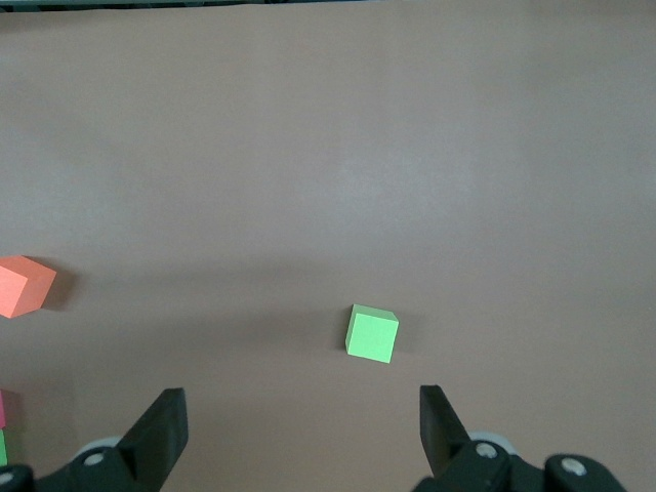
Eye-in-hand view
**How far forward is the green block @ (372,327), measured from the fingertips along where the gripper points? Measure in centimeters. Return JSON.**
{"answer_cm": 37.0}

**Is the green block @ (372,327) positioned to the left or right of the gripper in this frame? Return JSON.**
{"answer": "right"}

